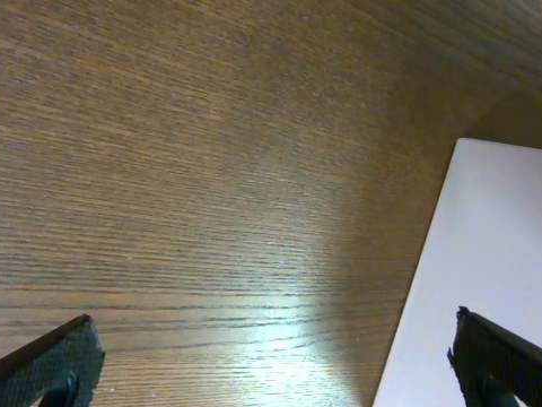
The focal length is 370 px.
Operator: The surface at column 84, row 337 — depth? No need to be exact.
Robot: 9 cm
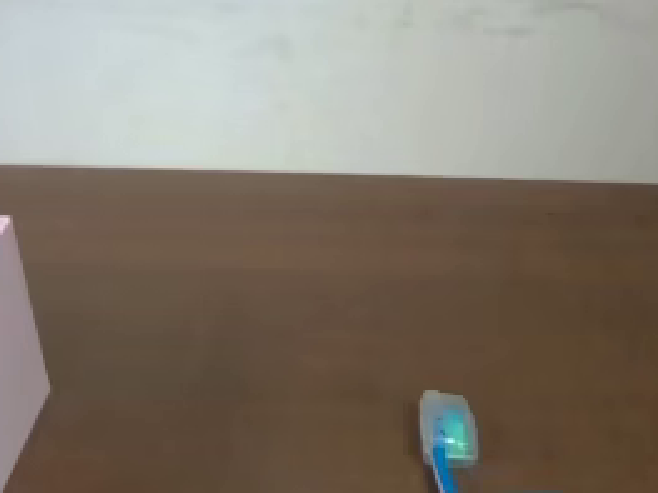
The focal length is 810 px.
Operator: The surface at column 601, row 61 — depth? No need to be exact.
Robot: 57 cm
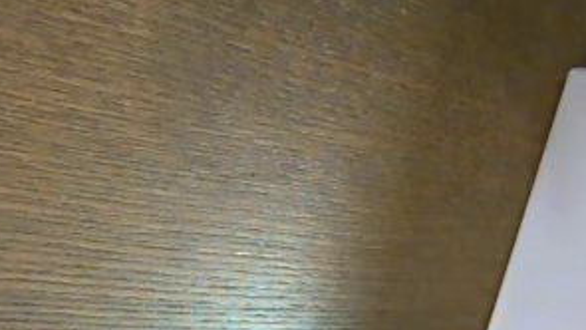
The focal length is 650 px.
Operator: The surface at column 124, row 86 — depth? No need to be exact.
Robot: 15 cm
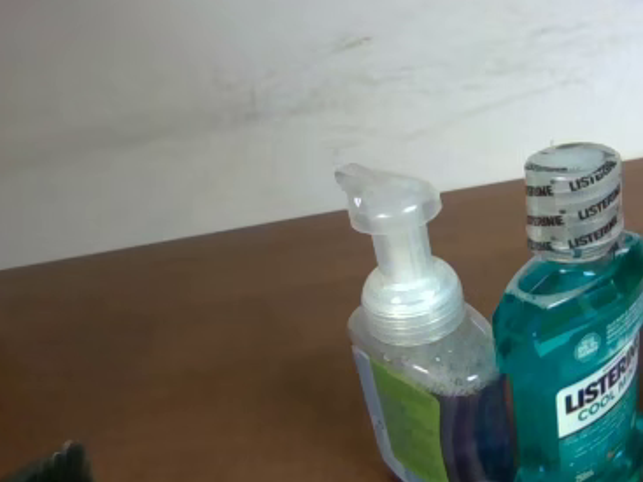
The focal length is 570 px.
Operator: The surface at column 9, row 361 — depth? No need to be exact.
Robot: 52 cm
